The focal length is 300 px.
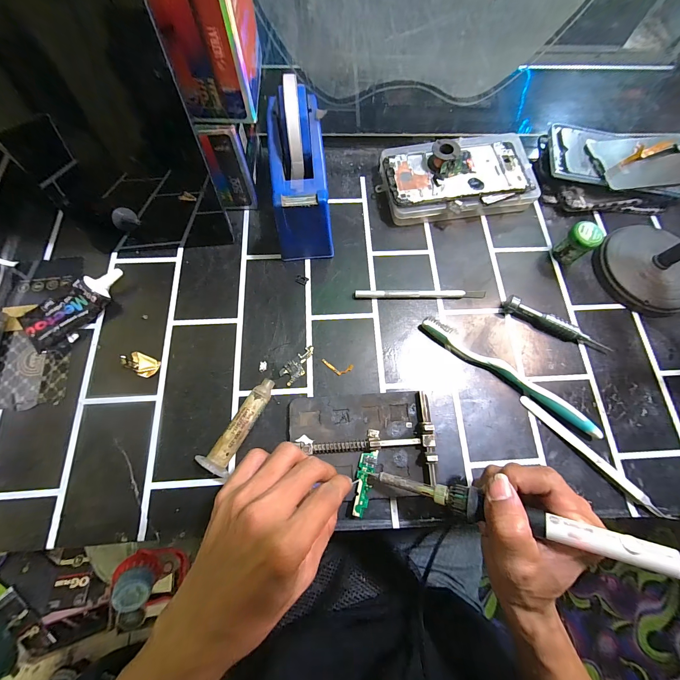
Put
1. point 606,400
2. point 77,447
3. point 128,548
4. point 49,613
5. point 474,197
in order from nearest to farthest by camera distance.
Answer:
1. point 77,447
2. point 606,400
3. point 474,197
4. point 128,548
5. point 49,613

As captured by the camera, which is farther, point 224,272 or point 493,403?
point 224,272

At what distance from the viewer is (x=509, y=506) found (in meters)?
0.183

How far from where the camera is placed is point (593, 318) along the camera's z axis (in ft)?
1.051

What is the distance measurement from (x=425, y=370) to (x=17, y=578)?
1129 mm

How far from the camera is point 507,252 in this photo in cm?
34.4

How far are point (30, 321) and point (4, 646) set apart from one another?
946 mm

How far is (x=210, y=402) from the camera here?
0.282 metres

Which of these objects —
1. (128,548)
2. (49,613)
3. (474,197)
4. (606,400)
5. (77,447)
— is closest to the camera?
(77,447)

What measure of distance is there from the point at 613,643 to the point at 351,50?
4.984 feet

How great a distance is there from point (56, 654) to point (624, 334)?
1.372m

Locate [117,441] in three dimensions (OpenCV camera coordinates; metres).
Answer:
(-0.199, 0.091, 0.266)

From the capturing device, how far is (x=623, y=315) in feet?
1.064

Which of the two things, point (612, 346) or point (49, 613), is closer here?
point (612, 346)

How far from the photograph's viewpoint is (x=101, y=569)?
554 millimetres

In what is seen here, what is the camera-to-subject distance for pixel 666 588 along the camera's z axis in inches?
35.23

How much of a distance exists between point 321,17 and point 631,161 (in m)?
0.374

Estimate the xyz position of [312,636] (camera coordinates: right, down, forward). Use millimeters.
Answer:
(-30, 322, 323)

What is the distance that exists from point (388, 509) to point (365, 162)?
394 mm

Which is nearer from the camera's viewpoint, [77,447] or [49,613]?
[77,447]

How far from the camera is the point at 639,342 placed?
1.031 ft

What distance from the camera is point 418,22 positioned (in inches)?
11.02

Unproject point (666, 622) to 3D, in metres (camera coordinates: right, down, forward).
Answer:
(0.958, 0.828, 0.873)
